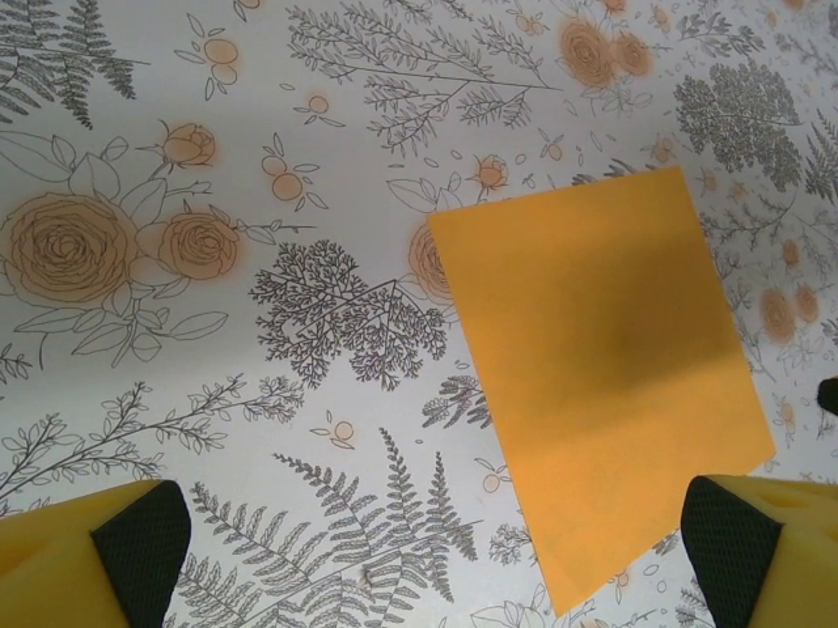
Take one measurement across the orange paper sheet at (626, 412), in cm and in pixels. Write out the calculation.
Real size ≈ 19.4 cm
Edge pixels: (553, 191), (666, 533)
Apparent size = √((666 − 553)² + (533 − 191)²) = 360 px
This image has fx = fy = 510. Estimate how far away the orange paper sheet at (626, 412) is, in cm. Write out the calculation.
Distance from the camera = focal length × real size ÷ apparent size = 510 × 19.4 ÷ 360 = 27.5 cm
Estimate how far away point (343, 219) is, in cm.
21.9
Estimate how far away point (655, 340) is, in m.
0.292
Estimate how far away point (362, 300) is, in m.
0.217
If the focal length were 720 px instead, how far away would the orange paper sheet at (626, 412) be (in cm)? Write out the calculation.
Distance from the camera = focal length × real size ÷ apparent size = 720 × 19.4 ÷ 360 = 38.8 cm
